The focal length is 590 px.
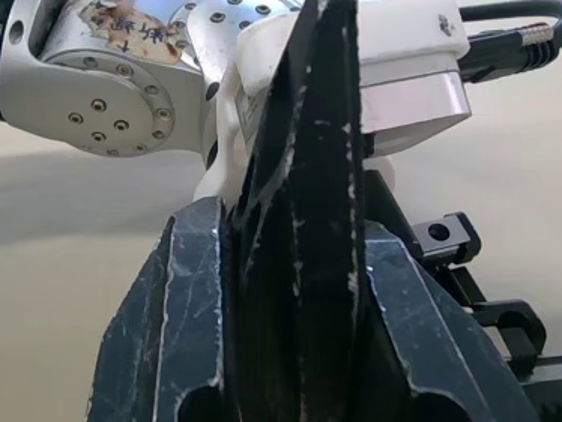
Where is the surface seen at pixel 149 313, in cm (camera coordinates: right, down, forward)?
(-1.5, 1.1, 6.6)

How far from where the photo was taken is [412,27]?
115 mm

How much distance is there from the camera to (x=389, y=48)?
0.372 feet

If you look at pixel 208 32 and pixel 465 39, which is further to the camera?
pixel 208 32

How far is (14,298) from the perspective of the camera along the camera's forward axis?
21.7 centimetres

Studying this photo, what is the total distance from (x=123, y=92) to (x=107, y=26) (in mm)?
25

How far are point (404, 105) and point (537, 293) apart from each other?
0.12 meters

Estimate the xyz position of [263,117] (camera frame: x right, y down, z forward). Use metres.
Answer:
(-0.002, -0.012, 0.073)

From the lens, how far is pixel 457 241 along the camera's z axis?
6.34 inches

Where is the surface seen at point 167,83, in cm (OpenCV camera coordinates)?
(-3.9, -4.4, 20.0)

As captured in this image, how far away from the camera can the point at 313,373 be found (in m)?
0.07

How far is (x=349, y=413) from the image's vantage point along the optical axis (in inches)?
2.86

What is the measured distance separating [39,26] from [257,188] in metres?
0.16

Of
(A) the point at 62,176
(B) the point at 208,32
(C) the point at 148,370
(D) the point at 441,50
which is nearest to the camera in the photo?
(C) the point at 148,370

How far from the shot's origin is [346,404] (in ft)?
0.24

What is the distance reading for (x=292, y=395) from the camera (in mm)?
72

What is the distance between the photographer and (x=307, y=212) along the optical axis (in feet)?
0.21

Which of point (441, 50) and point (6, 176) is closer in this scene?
point (441, 50)

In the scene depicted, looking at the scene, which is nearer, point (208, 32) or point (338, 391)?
point (338, 391)

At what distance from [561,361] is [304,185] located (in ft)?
0.22

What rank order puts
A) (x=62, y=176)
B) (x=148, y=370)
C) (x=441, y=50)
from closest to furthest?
(x=148, y=370), (x=441, y=50), (x=62, y=176)

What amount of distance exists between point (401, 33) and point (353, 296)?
0.07 metres

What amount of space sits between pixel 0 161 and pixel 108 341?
0.844ft
